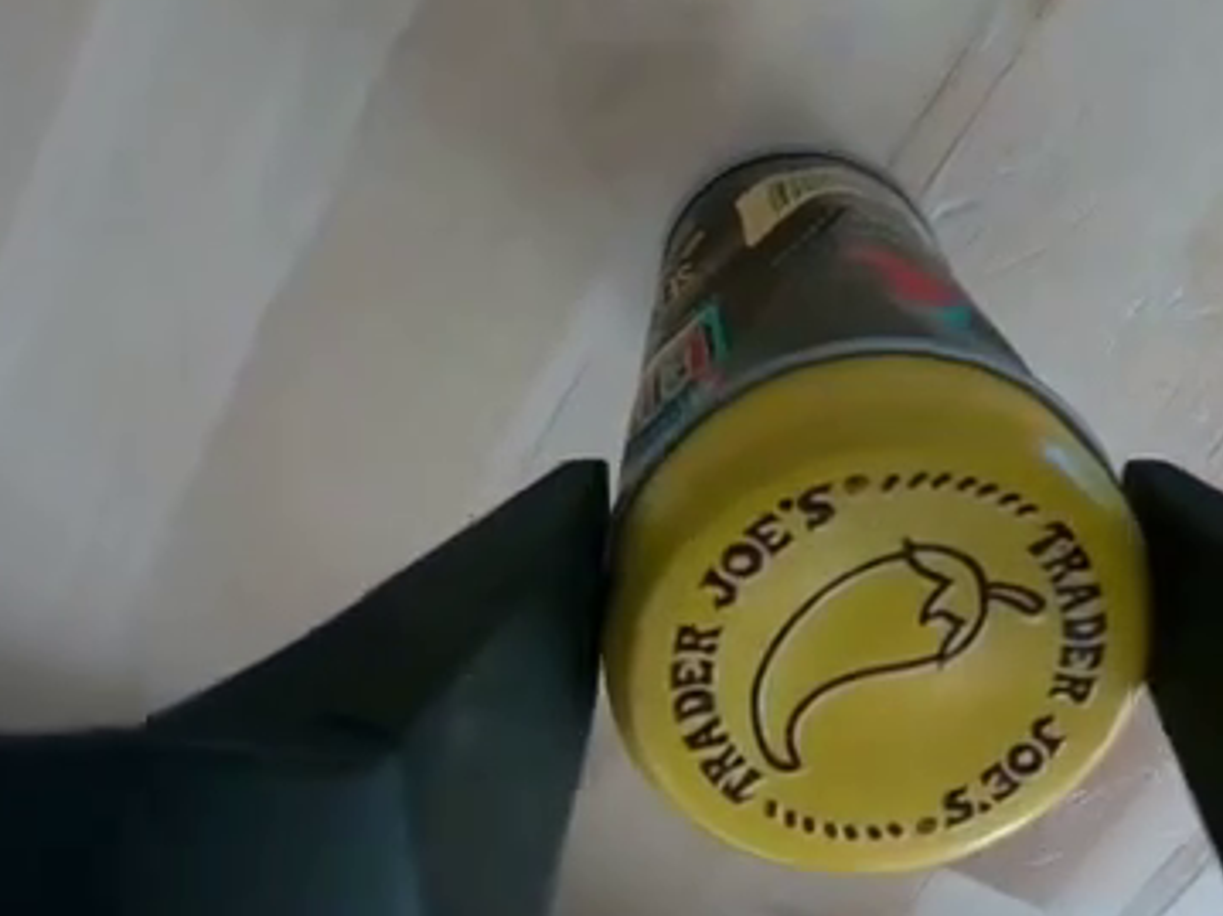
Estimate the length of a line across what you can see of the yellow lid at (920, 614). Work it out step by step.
Actual span ≈ 4.5 cm
Edge pixels: (611, 614), (1146, 614)
Span in the image = 1146 - 611 = 535 px
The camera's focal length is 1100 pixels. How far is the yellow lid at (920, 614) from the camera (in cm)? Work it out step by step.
Depth = focal length * actual span / span in the image = 1100 * 4.5 / 535 = 9.3 cm
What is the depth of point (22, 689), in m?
0.22
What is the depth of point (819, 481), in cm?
8.7
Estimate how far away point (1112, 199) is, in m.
0.20
